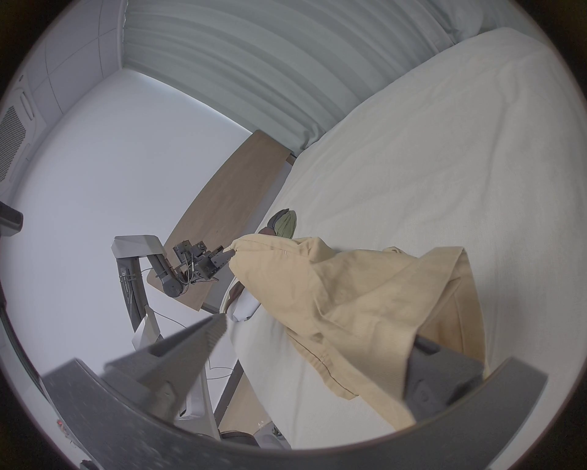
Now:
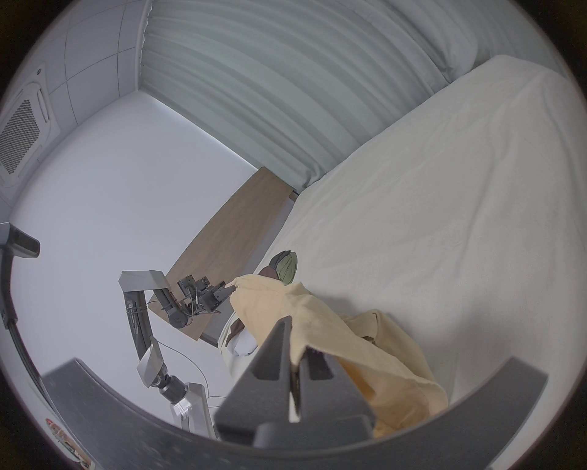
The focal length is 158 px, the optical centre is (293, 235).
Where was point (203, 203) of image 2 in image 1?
[196, 170]
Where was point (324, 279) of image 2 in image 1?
[326, 230]
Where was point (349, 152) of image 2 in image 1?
[350, 110]
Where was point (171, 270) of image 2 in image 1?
[167, 242]
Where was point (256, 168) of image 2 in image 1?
[250, 131]
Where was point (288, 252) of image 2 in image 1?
[286, 211]
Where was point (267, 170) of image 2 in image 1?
[263, 133]
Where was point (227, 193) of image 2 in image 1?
[221, 159]
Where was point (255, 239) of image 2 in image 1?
[253, 204]
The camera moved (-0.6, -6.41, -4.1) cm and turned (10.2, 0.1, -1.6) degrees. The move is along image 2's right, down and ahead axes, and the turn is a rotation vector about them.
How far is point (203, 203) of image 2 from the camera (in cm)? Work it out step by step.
In image 1: (196, 170)
Lens distortion: too large to triangulate
Depth ≈ 115.9 cm
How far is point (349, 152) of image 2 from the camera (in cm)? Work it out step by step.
In image 1: (350, 110)
Lens distortion: too large to triangulate
Depth ≈ 107.3 cm
